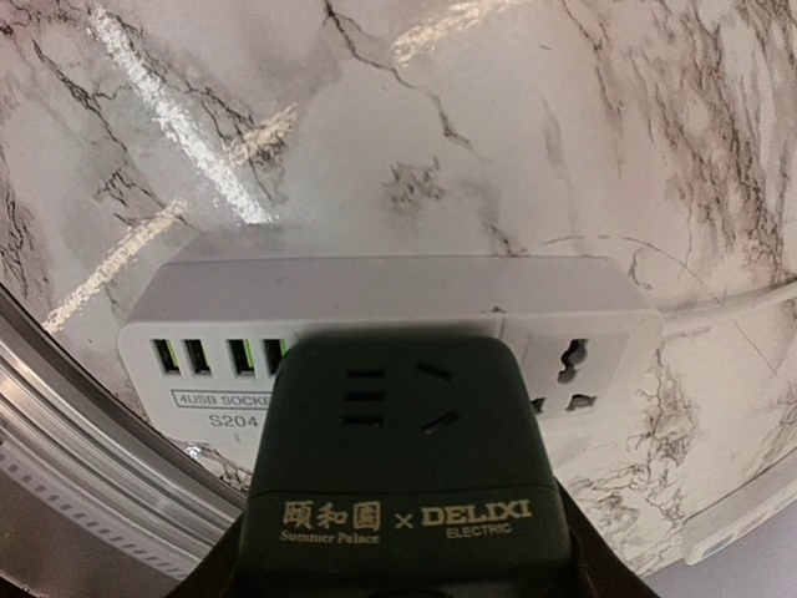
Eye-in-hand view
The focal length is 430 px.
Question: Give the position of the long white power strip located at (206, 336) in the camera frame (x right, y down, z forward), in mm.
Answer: -45, 10, 100

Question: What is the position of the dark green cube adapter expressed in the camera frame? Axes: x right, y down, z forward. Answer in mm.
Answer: 3, 31, 68

